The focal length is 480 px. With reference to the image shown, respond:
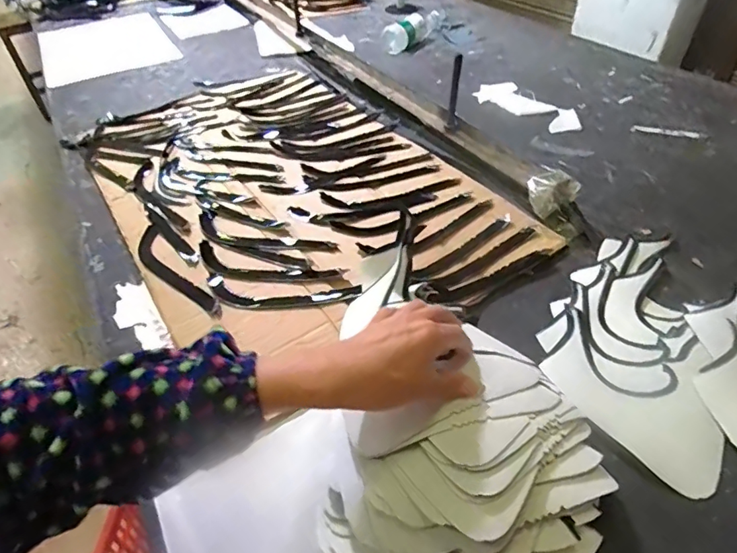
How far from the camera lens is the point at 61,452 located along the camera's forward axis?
0.262 m

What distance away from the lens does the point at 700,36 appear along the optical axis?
1.939 m

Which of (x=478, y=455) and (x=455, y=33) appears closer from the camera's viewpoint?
(x=478, y=455)

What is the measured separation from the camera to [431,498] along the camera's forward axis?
0.331 m

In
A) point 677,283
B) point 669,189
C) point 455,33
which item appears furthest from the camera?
point 455,33

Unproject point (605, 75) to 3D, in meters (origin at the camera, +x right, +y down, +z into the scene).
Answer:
(0.550, -0.467, 1.111)

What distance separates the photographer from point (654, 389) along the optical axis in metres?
0.470

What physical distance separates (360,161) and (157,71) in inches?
29.60

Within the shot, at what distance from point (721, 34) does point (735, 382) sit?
81.60 inches

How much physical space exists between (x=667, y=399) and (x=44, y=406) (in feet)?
1.683

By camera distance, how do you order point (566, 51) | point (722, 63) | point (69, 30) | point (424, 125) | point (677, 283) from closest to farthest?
point (677, 283) < point (424, 125) < point (566, 51) < point (69, 30) < point (722, 63)

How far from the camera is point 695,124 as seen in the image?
0.898 m

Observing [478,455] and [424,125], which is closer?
[478,455]

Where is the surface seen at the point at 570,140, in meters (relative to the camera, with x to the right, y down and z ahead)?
(0.368, -0.247, 0.868)

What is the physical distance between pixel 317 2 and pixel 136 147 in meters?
1.044

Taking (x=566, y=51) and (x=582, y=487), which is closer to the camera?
(x=582, y=487)

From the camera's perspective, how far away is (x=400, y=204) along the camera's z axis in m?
0.723

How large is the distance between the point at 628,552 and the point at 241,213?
1.964 feet

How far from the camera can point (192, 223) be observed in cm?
70.0

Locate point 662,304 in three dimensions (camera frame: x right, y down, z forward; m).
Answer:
(0.344, 0.033, 0.557)

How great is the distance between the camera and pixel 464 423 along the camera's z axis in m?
0.357

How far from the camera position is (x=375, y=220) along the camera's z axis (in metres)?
0.688

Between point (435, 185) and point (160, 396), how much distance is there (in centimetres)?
56.2
